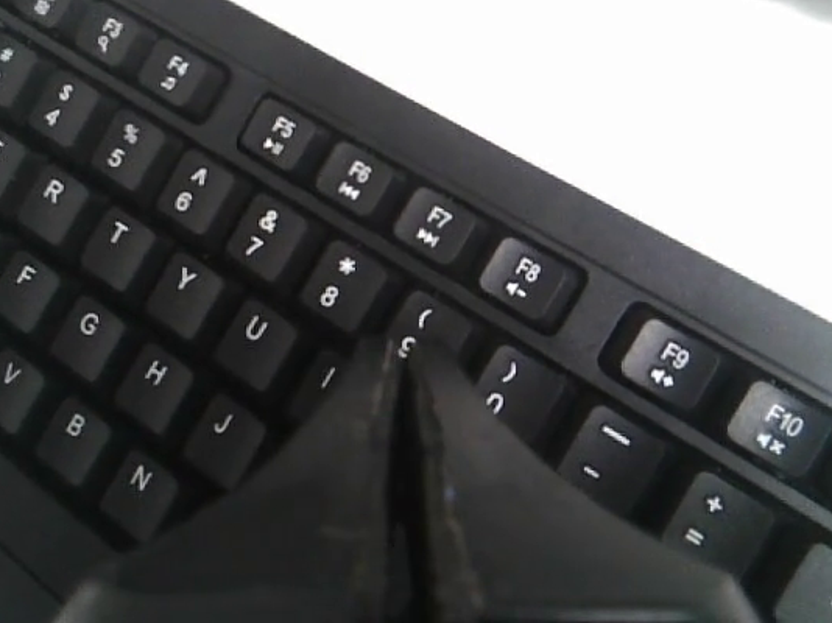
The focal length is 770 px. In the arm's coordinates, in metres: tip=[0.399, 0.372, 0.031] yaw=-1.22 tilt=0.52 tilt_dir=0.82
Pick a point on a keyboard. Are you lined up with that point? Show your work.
Keyboard: pixel (164, 209)
Spot straight below the gripper: (431, 412)
Error right in the picture ≈ -0.057 m
Error up in the picture ≈ 0.039 m
Picture right, in the arm's axes = (cos(yaw), sin(yaw)) = (cos(-1.22), sin(-1.22)) = (0.344, -0.939)
Picture up, in the arm's axes = (-sin(yaw), cos(yaw)) = (0.939, 0.344)
Move = error right · picture right + error up · picture up = -0.057 · (0.344, -0.939) + 0.039 · (0.939, 0.344) = (0.017, 0.067) m
Goal = tip + move = (0.399, 0.372) + (0.017, 0.067) = (0.416, 0.439) m
Distance to move = √(0.017² + 0.067²) = 0.069 m
Lined up (within 0.02 m)? 0.069 ≥ 0.02, so no
